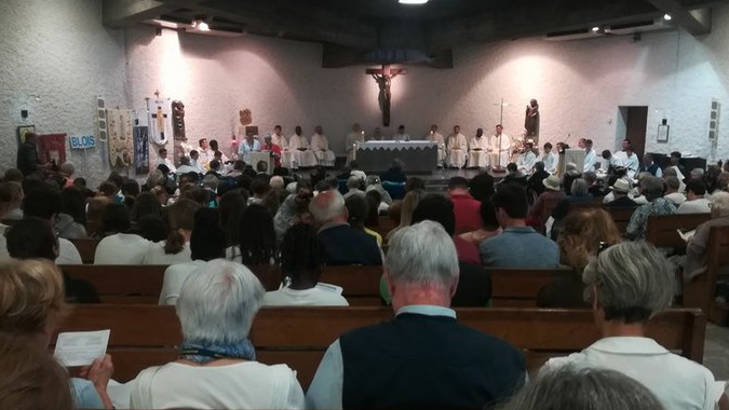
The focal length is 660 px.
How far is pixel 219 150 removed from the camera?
15.5 m

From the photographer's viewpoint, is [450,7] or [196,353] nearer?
[196,353]

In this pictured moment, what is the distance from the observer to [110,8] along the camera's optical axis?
11.7 meters

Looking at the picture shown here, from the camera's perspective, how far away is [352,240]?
4025 mm

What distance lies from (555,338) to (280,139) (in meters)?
14.1

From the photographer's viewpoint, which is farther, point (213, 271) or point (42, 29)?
point (42, 29)

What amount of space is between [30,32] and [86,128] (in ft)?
6.35

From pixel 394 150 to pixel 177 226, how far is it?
37.4 ft

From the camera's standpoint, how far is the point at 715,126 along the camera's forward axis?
13.1 metres

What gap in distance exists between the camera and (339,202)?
4.15 meters

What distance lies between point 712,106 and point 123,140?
37.8 ft

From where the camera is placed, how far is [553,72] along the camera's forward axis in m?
17.1

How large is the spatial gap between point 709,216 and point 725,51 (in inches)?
331

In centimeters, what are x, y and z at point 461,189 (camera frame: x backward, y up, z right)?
(-584, 14, 86)

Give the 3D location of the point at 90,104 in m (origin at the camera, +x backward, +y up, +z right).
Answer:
(-11.44, 1.75, -4.76)

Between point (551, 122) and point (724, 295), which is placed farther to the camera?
point (551, 122)

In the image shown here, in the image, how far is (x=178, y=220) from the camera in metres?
4.18

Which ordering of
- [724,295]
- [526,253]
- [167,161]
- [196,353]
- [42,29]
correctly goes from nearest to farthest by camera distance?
[196,353], [526,253], [724,295], [42,29], [167,161]

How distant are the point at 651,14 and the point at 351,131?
8392 millimetres

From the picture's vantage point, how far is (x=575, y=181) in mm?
7795

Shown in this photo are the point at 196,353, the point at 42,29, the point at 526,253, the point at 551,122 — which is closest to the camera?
the point at 196,353

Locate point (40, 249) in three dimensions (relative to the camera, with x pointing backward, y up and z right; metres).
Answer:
(-2.91, -0.20, -1.43)

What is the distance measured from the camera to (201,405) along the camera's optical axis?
1.84 metres
